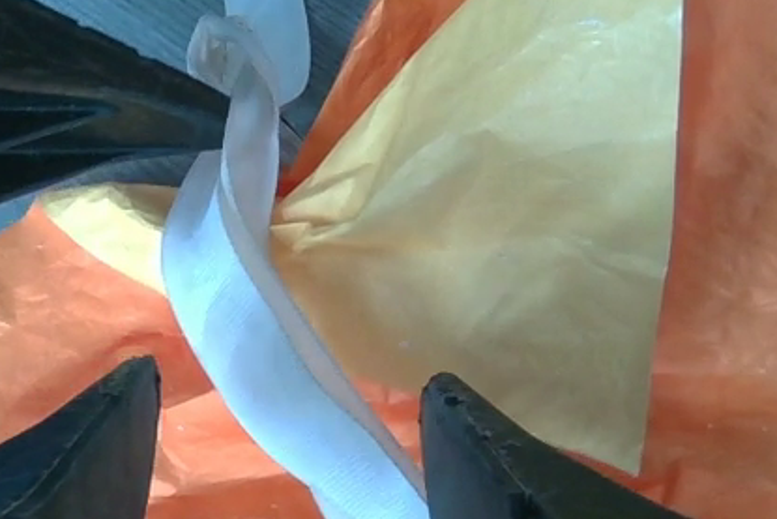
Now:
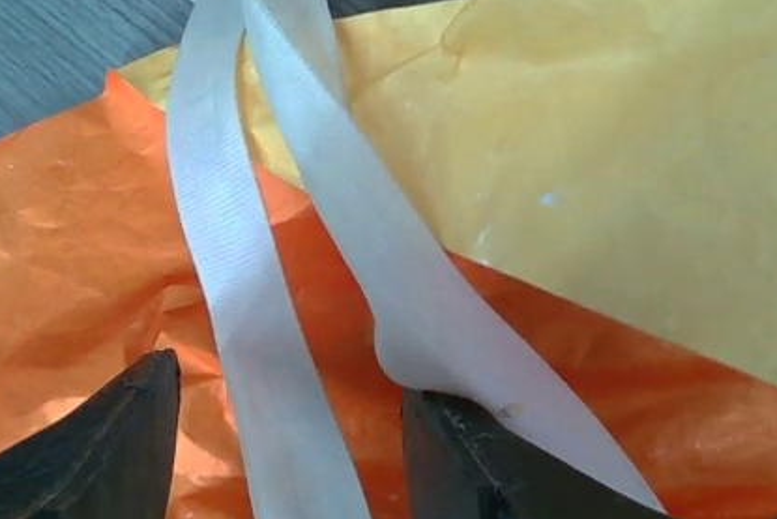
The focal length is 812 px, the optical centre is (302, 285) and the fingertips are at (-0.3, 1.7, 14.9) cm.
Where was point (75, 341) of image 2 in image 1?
[60, 393]
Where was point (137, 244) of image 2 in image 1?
[101, 311]
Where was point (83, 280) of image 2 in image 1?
[63, 342]
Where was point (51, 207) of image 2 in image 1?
[36, 284]
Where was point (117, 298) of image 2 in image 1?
[88, 357]
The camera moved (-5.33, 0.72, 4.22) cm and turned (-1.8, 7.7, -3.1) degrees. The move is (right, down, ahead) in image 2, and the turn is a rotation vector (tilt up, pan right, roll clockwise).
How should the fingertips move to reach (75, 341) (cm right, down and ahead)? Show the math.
Same point in image 1: (60, 393)
Lens distortion: small
Corrected for the turn = (60, 393) rotated by (1.8, -7.7, 3.1) degrees = (-69, 355)
Disparity in x = -69 - 75 = -144 px
Pixels from centre = -69 - 302 = -371 px
Depth = (focal length * move right - pixels from centre * move ahead) / disparity = (812 * (-5.33) - (-371) * 4.22) / (-144) = (-4327.96 - (-1565.62)) / (-144) = -2762.34 / (-144) = 19.2 cm
Right of the camera = (x - centre x) * depth / focal length = (75 - 302) * 19.2 / 812 = -5.4 cm
Down from the camera = (y - centre y) * depth / focal length = (341 - 285) * 19.2 / 812 = 1.3 cm
From the fingertips = (right, down, depth) - fingertips = (-5.4, 1.3, 19.2) - (-0.3, 1.7, 14.9) = (-5.1, -0.4, 4.3) cm
Would closing now pinch that exact spot? no
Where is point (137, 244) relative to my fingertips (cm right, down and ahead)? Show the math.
Same point in image 1: (101, 311)
Lens distortion: small
Corrected for the turn = (101, 311) rotated by (1.8, -7.7, 3.1) degrees = (-20, 272)
Disparity in x = -20 - 137 = -157 px
Pixels from centre = -20 - 302 = -322 px
Depth = (focal length * move right - pixels from centre * move ahead) / disparity = (812 * (-5.33) - (-322) * 4.22) / (-157) = (-4327.96 - (-1358.84)) / (-157) = -2969.12 / (-157) = 18.9 cm
Right of the camera = (x - centre x) * depth / focal length = (137 - 302) * 18.9 / 812 = -3.8 cm
Down from the camera = (y - centre y) * depth / focal length = (244 - 285) * 18.9 / 812 = -1.0 cm
From the fingertips = (right, down, depth) - fingertips = (-3.8, -1.0, 18.9) - (-0.3, 1.7, 14.9) = (-3.5, -2.7, 4.0) cm
Would closing now pinch that exact spot? no
